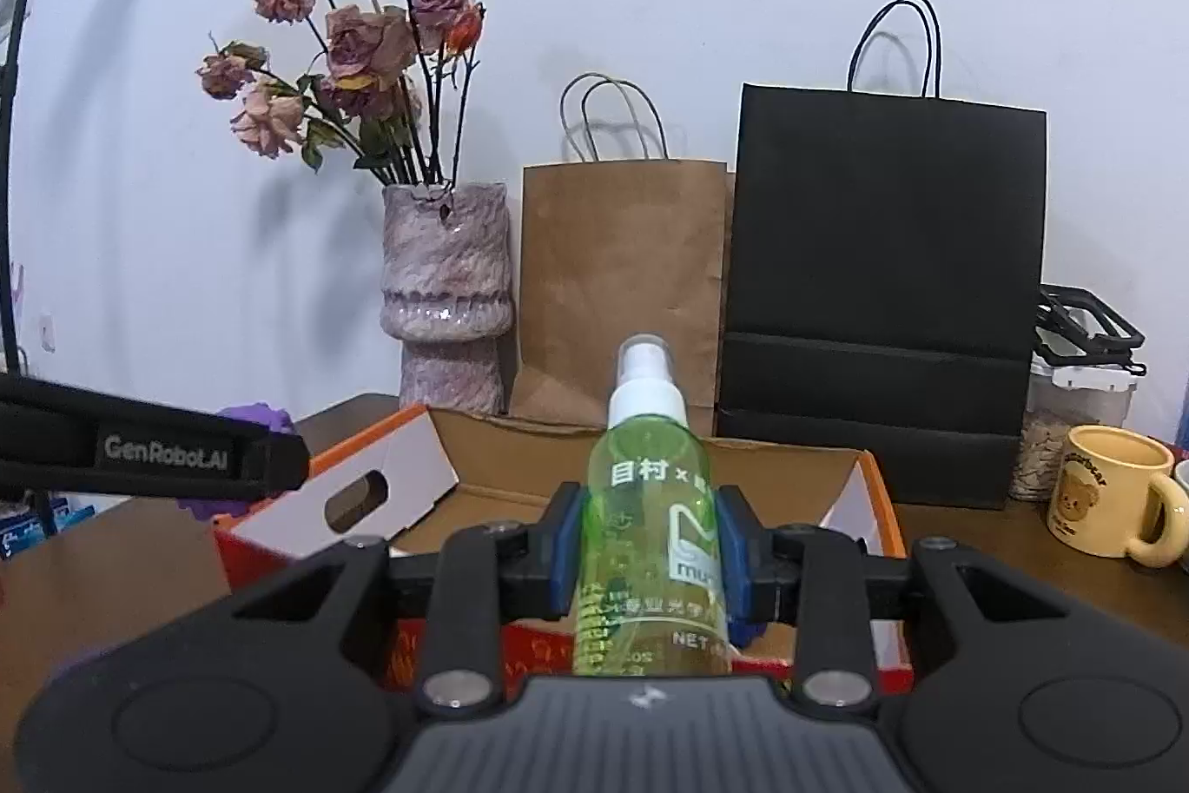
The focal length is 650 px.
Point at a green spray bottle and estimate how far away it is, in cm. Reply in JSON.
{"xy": [650, 599], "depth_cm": 10.4}
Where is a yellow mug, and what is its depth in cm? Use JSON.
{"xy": [1113, 489], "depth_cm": 37.0}
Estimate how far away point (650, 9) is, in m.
0.583
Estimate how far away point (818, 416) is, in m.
0.503
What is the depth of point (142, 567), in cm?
31.1
